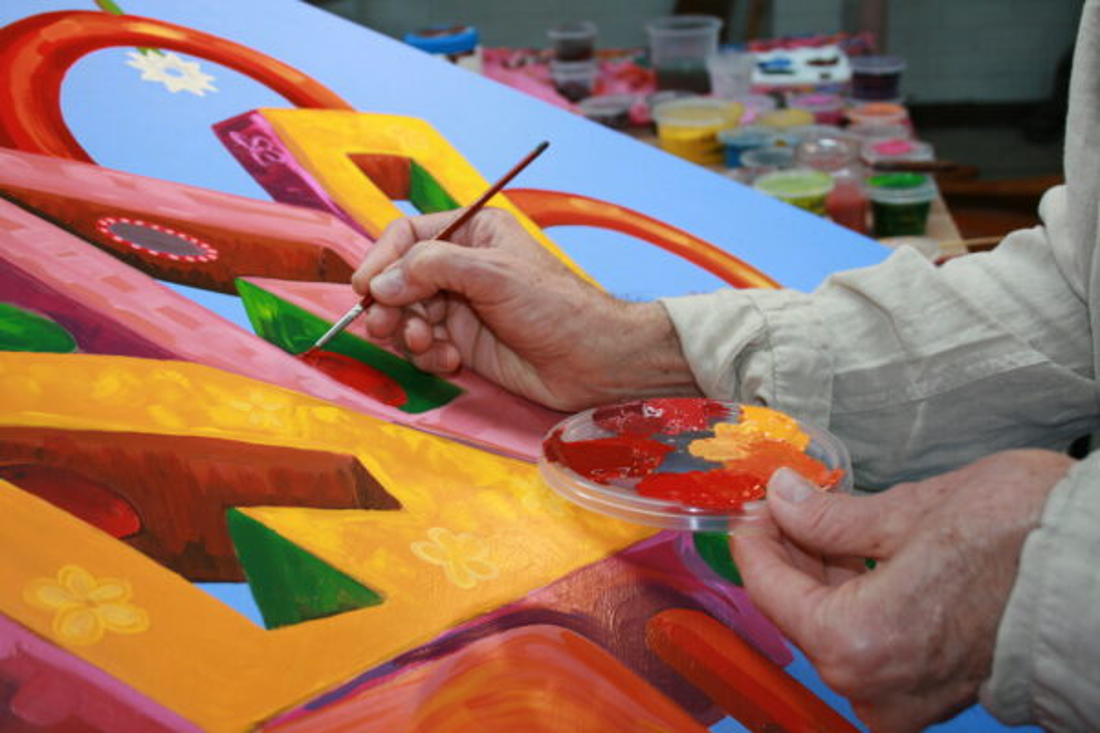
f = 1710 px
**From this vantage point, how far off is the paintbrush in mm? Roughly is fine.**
756mm

